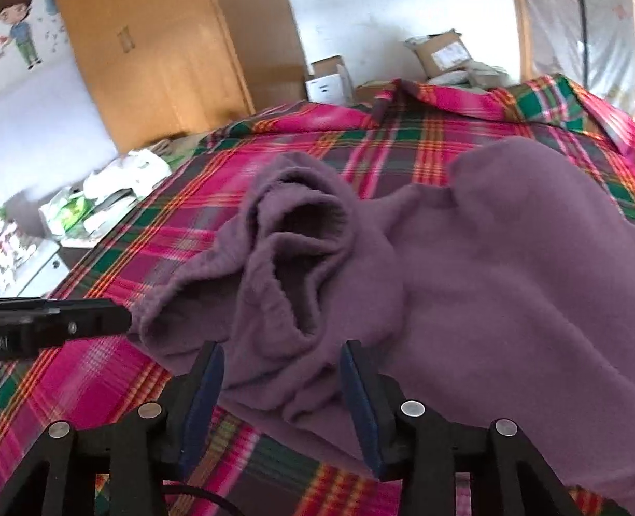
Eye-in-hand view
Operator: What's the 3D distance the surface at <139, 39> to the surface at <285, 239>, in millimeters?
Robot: approximately 1175 millimeters
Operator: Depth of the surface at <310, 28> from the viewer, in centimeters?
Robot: approximately 116.5 centimeters
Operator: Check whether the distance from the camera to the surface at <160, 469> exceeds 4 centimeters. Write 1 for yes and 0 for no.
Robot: 1
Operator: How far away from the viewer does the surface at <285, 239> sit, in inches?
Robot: approximately 6.2 inches
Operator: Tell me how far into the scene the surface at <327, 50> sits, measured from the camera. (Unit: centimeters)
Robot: approximately 122.2 centimeters
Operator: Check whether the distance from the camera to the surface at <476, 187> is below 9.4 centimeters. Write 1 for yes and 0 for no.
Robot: 0
